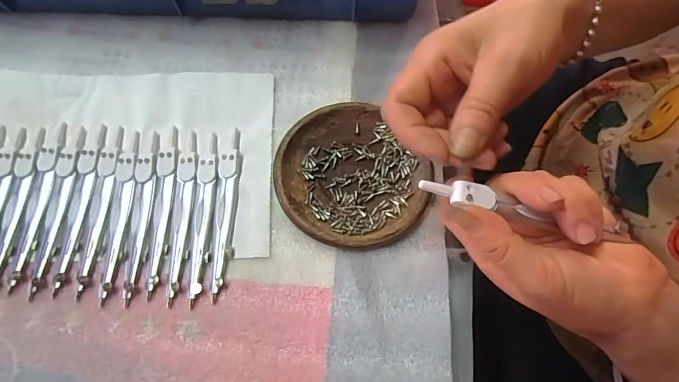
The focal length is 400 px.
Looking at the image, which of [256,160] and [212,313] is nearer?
[212,313]

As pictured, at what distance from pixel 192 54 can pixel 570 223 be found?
0.308m

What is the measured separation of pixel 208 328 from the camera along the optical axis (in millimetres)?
281

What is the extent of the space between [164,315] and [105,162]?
0.126 m

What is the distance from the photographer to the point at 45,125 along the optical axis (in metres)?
0.324

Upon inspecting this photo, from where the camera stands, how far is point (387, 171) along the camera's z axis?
0.309m

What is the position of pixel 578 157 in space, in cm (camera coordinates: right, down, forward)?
(21.1, -3.0, 35.7)

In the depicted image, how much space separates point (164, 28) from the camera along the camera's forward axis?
35.5 centimetres

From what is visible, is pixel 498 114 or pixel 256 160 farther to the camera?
pixel 256 160

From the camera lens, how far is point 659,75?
40.1cm

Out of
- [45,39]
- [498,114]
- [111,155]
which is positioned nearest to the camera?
[498,114]

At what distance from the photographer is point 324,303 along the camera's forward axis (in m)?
0.282

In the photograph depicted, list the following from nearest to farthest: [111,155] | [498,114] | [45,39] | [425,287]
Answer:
[498,114], [425,287], [111,155], [45,39]

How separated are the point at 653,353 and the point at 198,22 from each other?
0.401 m

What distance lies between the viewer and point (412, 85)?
0.719 feet

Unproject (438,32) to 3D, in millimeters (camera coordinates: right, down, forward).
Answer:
(55, -88, 225)

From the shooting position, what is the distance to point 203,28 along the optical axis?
13.94 inches

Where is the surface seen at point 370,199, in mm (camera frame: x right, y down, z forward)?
(23, 7, 302)

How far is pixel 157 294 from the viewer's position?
0.287 meters

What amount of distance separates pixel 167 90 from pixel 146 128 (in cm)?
3.5

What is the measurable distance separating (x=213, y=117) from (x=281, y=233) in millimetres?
110

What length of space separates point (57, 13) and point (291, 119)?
234 millimetres

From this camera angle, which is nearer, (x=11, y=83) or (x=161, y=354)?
(x=161, y=354)
